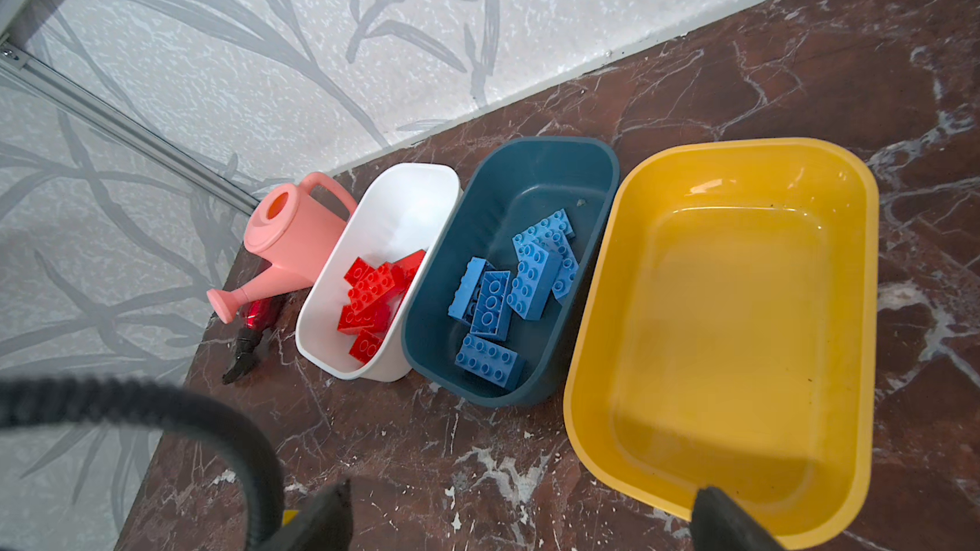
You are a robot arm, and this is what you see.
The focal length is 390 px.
How far is it, along the gripper's heading, from the fingertips to the glossy rounded yellow tub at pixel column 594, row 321? No need to be exact. Tell me briefly.
Close to 0.19 m.

What side-to-side motion aligns the claw with the glossy rounded yellow tub? No need to be exact. Tell me briefly.
0.06 m right, approximately.

